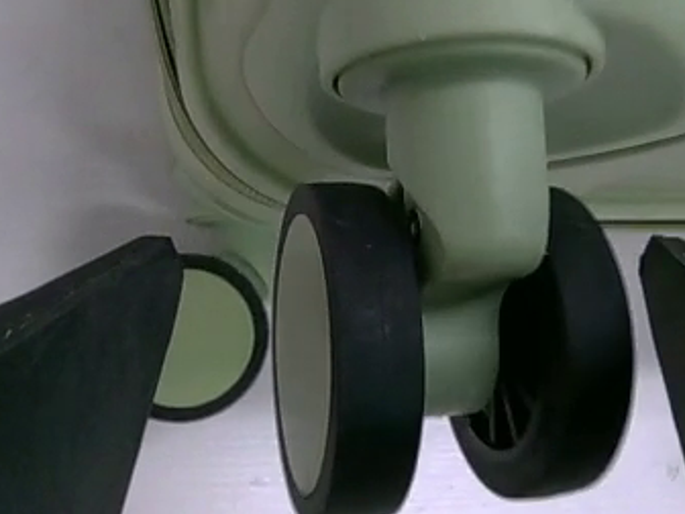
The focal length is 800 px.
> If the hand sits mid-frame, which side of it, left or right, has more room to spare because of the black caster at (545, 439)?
left
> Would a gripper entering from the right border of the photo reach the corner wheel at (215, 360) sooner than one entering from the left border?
no
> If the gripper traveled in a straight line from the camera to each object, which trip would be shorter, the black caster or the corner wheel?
the black caster
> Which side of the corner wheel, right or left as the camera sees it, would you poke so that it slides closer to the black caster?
left
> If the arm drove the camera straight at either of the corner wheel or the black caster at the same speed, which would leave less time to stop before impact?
the black caster
